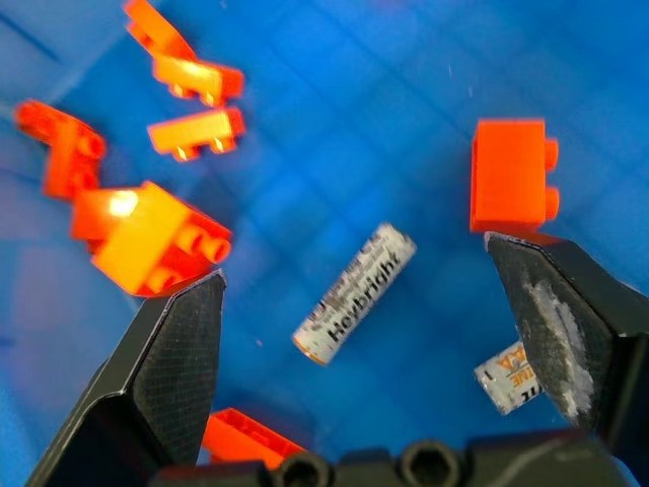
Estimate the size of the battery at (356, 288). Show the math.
Actual size ≈ 4.8 cm
Edges: (305, 354), (401, 233)
Size in the image = √((401 − 305)² + (354 − 233)²) = 154 px
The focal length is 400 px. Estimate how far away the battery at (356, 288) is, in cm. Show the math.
Depth = focal length × actual size / size in the image = 400 × 4.8 / 154 = 12.5 cm
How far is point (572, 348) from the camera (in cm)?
6.9
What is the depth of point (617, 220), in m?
0.129
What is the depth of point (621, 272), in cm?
12.6
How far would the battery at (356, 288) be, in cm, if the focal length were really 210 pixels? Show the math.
Depth = focal length × actual size / size in the image = 210 × 4.8 / 154 = 6.5 cm
